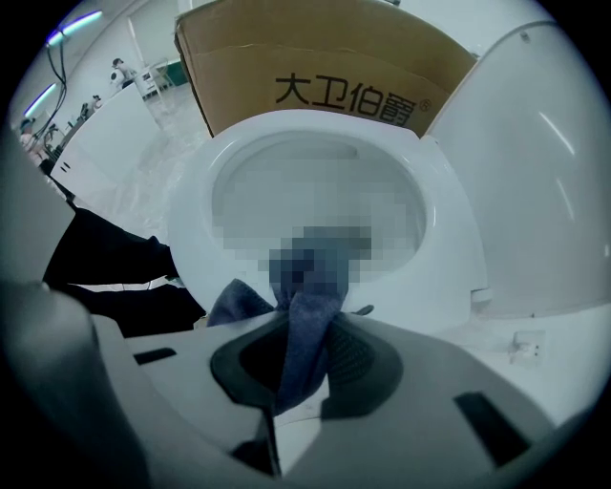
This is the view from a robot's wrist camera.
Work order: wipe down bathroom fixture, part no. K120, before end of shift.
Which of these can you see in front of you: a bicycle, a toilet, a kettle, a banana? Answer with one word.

Toilet

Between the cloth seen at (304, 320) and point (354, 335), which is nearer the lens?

Point (354, 335).

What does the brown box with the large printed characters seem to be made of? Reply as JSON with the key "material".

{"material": "cardboard"}

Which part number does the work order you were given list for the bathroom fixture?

The work order lists part number K120.

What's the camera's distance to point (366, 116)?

29 centimetres.

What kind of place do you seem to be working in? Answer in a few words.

A bright, white indoor workspace

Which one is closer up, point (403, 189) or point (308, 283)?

Point (308, 283).

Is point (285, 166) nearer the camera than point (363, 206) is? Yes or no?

Yes.

